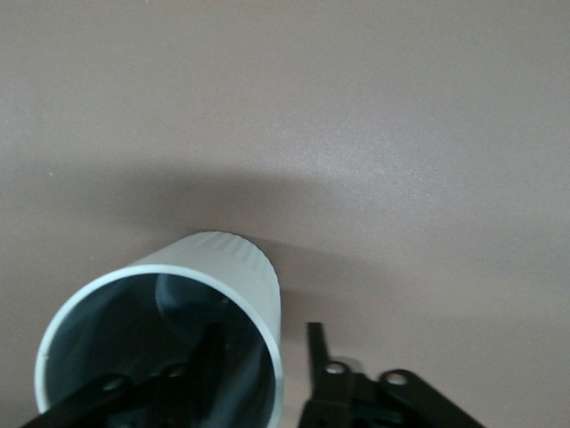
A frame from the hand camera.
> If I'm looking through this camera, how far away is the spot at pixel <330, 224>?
200 mm.
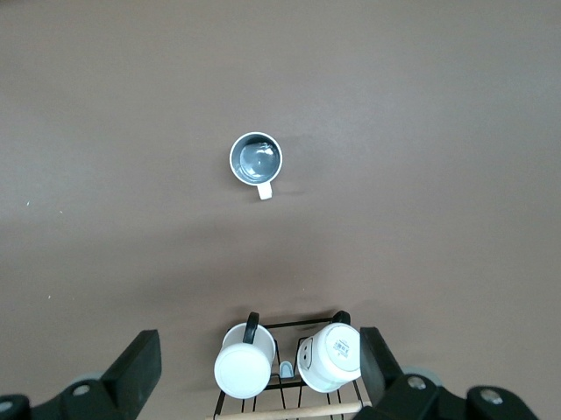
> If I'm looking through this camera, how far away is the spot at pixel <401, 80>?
599 mm.
